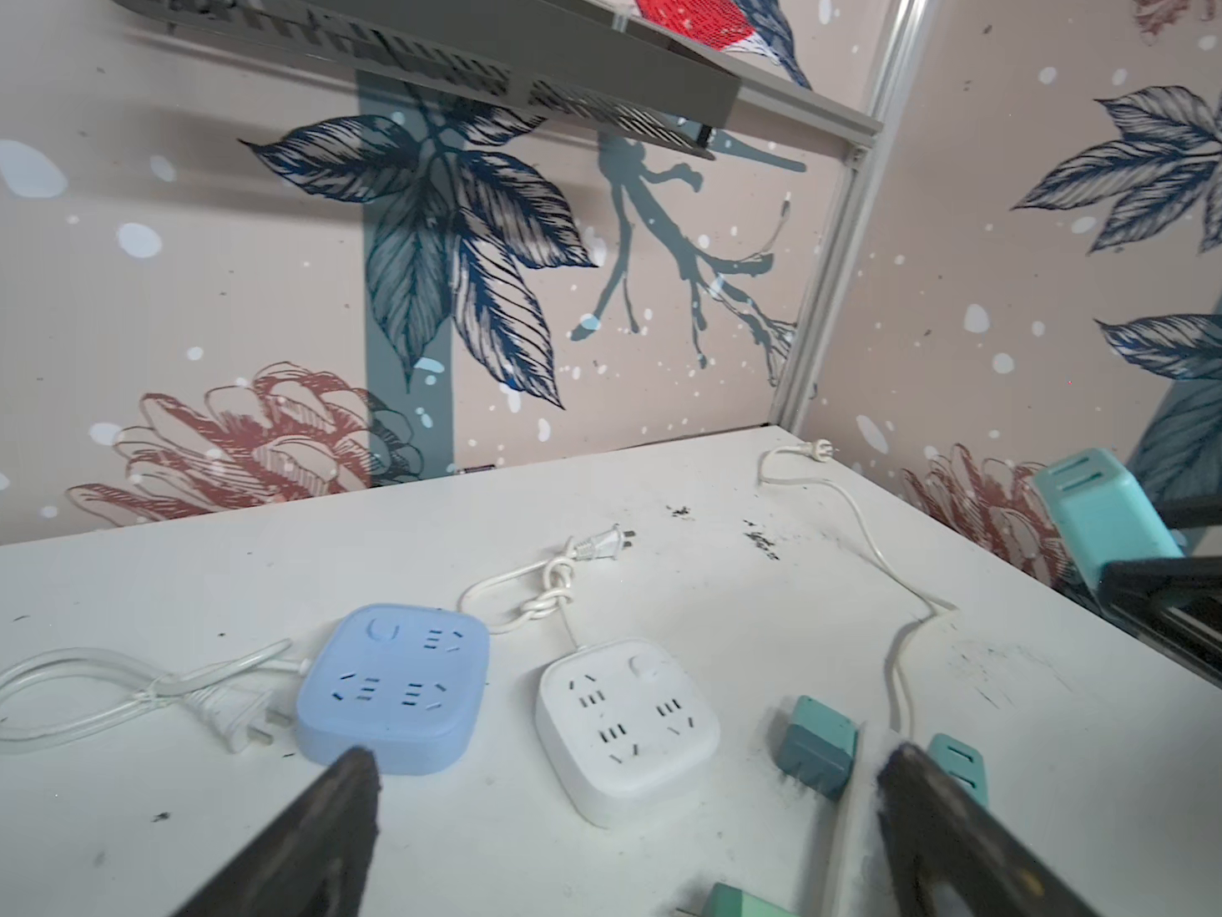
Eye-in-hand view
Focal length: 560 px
How much jaw opening does the white power strip require in cm? Round it. Write numbers in words.

ten centimetres

